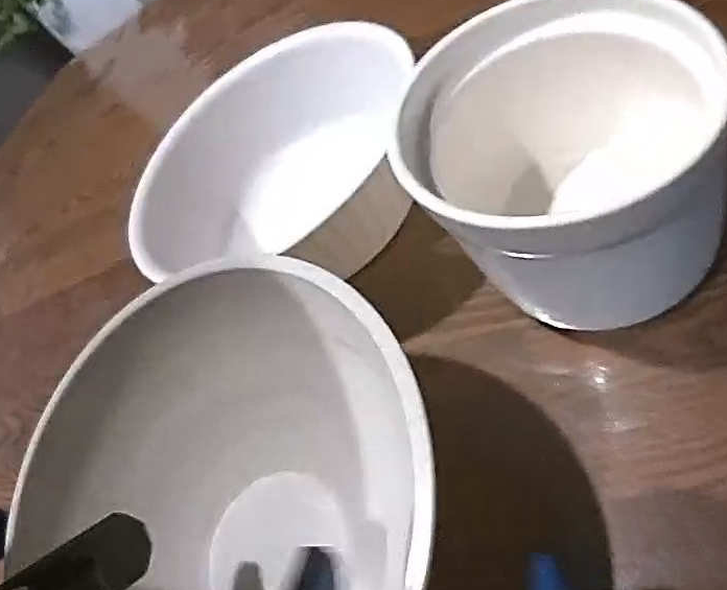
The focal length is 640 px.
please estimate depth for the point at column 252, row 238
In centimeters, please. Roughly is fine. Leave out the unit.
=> 25
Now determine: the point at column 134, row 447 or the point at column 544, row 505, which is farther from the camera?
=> point at column 134, row 447
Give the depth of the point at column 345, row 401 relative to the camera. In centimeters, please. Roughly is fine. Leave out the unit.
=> 16
